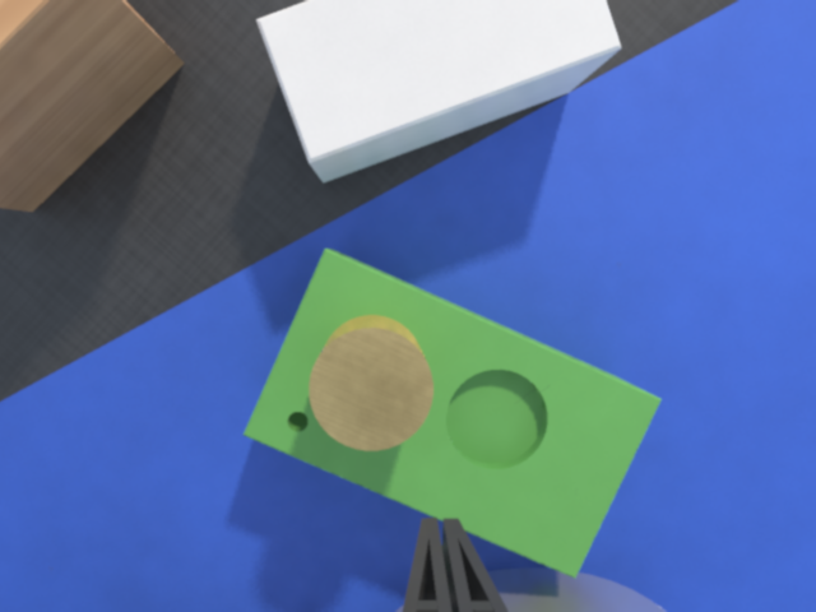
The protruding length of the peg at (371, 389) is 3.0 centimeters.
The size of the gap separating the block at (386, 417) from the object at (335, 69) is 2.0 centimeters.
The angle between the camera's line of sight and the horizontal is 85 degrees.
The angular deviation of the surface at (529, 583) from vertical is 0 degrees.
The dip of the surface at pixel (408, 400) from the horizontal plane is 0 degrees.
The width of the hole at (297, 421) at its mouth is 0.5 centimeters.
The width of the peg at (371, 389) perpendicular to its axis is 2.6 centimeters.
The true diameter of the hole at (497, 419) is 2.6 centimeters.
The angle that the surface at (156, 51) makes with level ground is 90 degrees.
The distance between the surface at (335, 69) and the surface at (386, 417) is 7.9 centimeters.
